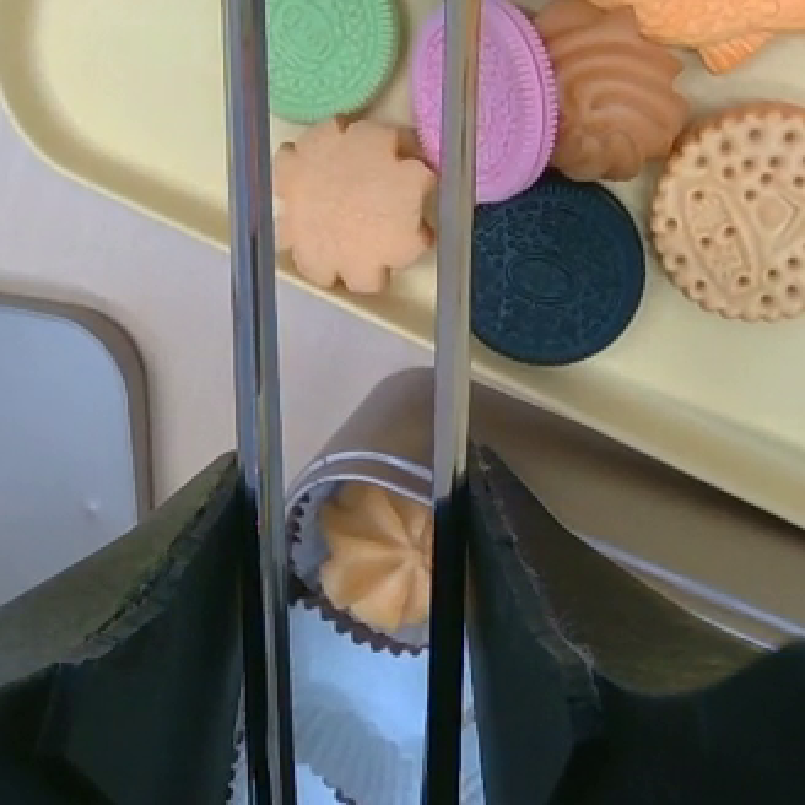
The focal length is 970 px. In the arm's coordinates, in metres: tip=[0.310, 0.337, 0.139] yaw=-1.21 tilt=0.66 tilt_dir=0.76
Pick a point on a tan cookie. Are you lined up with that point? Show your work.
Tan cookie: at (766, 192)
Spot straight below the gripper: (486, 321)
Error right in the image ≈ 0.062 m
Error up in the image ≈ 0.032 m
Image right, in the arm's axes = (cos(yaw), sin(yaw)) = (cos(-1.21), sin(-1.21)) = (0.353, -0.936)
Image up, in the arm's axes = (-sin(yaw), cos(yaw)) = (0.936, 0.353)
Move = error right × image right + error up × image up = 0.062 × (0.353, -0.936) + 0.032 × (0.936, 0.353) = (0.052, -0.047) m
New position = tip + move = (0.310, 0.337) + (0.052, -0.047) = (0.362, 0.290) m
Distance to move = √(0.052² + (-0.047)²) = 0.070 m
Lined up (within 0.02 m)? 0.070 ≥ 0.02, so no
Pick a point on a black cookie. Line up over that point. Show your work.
Black cookie: at (560, 251)
Spot straight below the gripper: (486, 321)
Error right in the image ≈ 0.017 m
Error up in the image ≈ 0.018 m
Image right, in the arm's axes = (cos(yaw), sin(yaw)) = (cos(-1.21), sin(-1.21)) = (0.353, -0.936)
Image up, in the arm's axes = (-sin(yaw), cos(yaw)) = (0.936, 0.353)
Move = error right × image right + error up × image up = 0.017 × (0.353, -0.936) + 0.018 × (0.936, 0.353) = (0.023, -0.010) m
New position = tip + move = (0.310, 0.337) + (0.023, -0.010) = (0.333, 0.327) m
Distance to move = √(0.023² + (-0.010)²) = 0.025 m
Already lined up (within 0.02 m)? 0.025 ≥ 0.02, so no
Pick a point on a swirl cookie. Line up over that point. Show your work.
Swirl cookie: at (624, 111)
Spot straight below the gripper: (486, 321)
Error right in the image ≈ 0.032 m
Error up in the image ≈ 0.050 m
Image right, in the arm's axes = (cos(yaw), sin(yaw)) = (cos(-1.21), sin(-1.21)) = (0.353, -0.936)
Image up, in the arm's axes = (-sin(yaw), cos(yaw)) = (0.936, 0.353)
Move = error right × image right + error up × image up = 0.032 × (0.353, -0.936) + 0.050 × (0.936, 0.353) = (0.058, -0.012) m
New position = tip + move = (0.310, 0.337) + (0.058, -0.012) = (0.368, 0.325) m
Distance to move = √(0.058² + (-0.012)²) = 0.059 m
Already lined up (within 0.02 m)? 0.059 ≥ 0.02, so no
